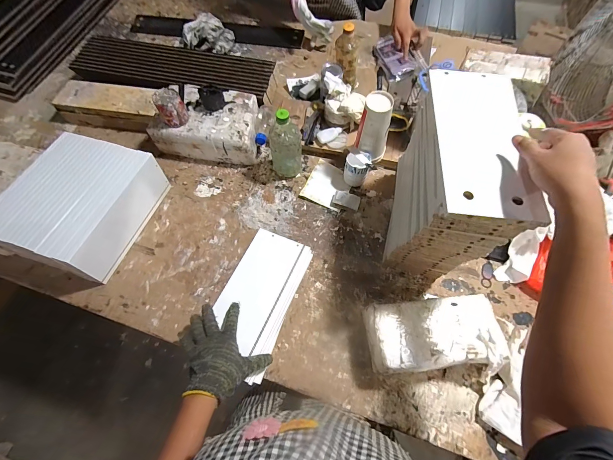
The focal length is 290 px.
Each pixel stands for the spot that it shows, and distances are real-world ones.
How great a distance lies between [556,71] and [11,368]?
192.2 cm

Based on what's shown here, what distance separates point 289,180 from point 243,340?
0.429 meters

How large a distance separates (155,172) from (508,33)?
5.973 feet

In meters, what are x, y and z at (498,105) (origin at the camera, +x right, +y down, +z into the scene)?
(0.311, -0.202, 0.471)

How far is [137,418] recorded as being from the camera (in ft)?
3.654

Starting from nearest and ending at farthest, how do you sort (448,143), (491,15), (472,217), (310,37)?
(472,217) < (448,143) < (310,37) < (491,15)

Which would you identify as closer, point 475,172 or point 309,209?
point 475,172

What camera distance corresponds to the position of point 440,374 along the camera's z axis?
0.567 m

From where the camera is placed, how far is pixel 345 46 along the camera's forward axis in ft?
2.573

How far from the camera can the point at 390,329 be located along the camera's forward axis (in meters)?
0.518

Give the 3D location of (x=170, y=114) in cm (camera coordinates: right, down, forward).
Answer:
(-32.4, -27.6, 69.4)

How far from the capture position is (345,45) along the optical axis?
0.784 m

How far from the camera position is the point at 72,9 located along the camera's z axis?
2.878 feet

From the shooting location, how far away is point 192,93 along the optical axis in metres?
0.780

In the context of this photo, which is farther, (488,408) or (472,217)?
(488,408)

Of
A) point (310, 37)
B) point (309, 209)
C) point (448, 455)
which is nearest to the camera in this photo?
point (309, 209)

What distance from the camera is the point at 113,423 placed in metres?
1.095

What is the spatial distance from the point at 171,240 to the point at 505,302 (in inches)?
30.34

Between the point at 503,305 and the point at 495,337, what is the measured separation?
16.1 cm

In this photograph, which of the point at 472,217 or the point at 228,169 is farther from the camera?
the point at 228,169

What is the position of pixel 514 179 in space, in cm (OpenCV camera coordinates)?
(28.3, -6.9, 39.7)

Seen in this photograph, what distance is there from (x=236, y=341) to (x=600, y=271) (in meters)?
0.512

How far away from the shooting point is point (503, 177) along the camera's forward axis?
39.8cm
